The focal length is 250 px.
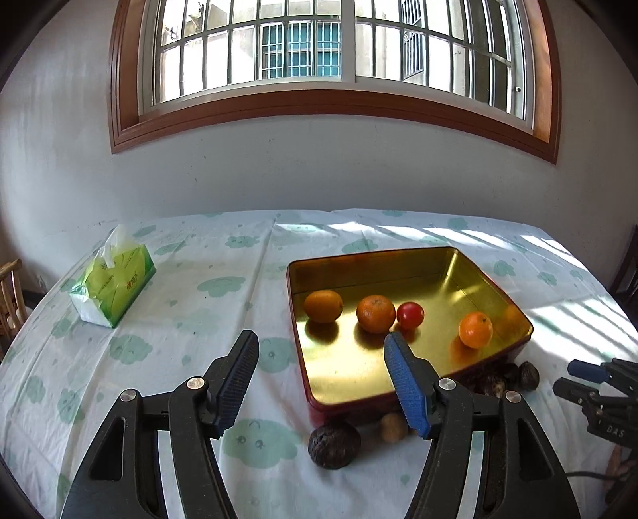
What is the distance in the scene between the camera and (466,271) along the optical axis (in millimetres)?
289

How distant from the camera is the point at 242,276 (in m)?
0.333

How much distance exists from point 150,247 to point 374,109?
60.2cm

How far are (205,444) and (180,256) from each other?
401 millimetres

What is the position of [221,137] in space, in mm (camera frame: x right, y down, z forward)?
(-264, -355, 548)

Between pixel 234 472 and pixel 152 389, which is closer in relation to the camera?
pixel 234 472

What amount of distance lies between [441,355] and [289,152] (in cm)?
56.8

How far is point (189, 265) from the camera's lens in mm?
358

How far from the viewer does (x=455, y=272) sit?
31.3 centimetres

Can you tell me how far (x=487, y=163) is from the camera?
562 mm

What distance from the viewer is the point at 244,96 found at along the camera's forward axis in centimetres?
48.1

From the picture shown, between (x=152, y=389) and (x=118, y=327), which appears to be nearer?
(x=152, y=389)

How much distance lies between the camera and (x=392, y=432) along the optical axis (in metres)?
0.147

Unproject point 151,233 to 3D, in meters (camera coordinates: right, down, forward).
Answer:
(-0.385, -0.084, 0.459)

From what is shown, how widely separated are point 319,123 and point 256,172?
213mm

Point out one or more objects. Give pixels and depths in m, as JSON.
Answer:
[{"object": "orange", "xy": [323, 306], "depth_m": 0.252}, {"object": "cherry tomato", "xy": [410, 315], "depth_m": 0.242}, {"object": "green tissue pack", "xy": [114, 286], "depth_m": 0.241}]

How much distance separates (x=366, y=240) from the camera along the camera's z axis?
16.52 inches

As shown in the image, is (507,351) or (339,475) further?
(507,351)
